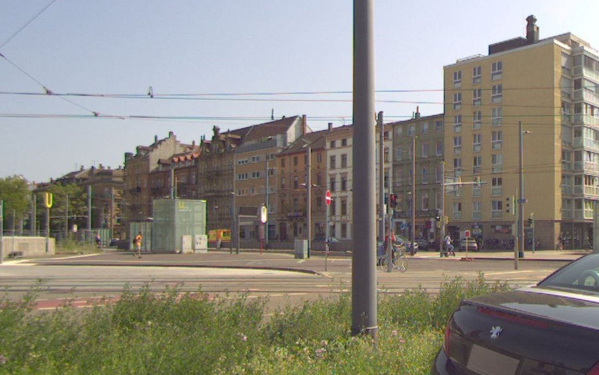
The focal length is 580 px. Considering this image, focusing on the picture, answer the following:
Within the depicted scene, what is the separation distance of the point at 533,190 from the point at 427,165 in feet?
53.4

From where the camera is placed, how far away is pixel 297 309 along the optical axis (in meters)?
7.02

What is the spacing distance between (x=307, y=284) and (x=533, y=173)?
54.7m

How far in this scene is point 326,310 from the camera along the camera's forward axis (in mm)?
7782

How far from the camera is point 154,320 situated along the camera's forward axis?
6.83 m

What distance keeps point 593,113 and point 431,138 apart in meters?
20.4

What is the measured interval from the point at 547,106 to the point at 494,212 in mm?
13306

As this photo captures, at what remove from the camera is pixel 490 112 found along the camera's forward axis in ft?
227

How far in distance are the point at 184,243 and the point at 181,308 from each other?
4251 centimetres

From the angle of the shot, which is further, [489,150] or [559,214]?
[489,150]

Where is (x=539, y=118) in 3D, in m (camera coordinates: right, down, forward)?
(27.25, -7.64, 63.67)

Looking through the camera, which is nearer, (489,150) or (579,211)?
(579,211)

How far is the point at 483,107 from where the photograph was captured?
6982cm

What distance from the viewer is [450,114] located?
74.0 metres

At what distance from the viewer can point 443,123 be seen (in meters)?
74.5

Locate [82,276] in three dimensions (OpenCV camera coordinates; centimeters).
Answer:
(-667, 271, 1945)

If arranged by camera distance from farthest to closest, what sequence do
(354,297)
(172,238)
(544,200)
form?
(544,200) > (172,238) > (354,297)

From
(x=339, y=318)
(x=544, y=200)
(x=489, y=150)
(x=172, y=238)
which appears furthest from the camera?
(x=489, y=150)

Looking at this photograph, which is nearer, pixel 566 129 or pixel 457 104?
pixel 566 129

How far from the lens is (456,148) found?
72.8 metres

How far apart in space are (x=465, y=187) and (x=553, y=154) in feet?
39.3

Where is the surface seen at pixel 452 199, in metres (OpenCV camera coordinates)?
(19.60, 1.49, 73.26)

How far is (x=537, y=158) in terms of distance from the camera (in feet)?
208
